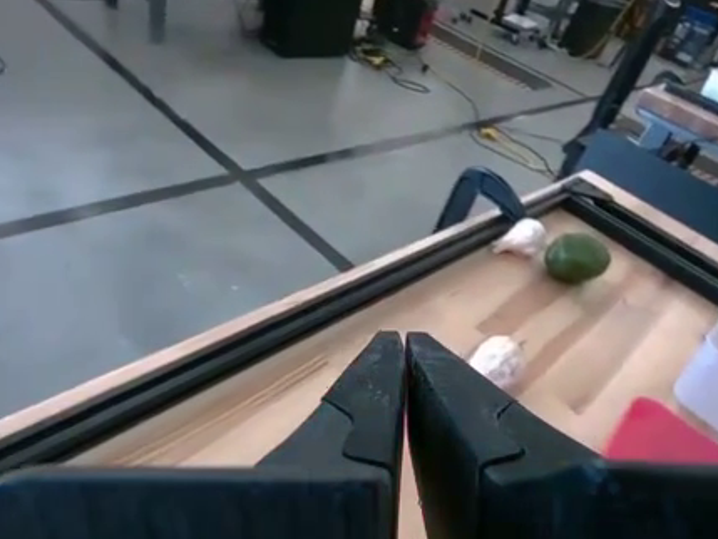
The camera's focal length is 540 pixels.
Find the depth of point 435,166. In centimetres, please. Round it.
286

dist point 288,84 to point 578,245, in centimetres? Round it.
291

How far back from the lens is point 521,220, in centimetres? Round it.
63

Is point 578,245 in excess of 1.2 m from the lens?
No

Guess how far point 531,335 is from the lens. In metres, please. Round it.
0.51

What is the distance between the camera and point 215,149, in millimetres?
2370

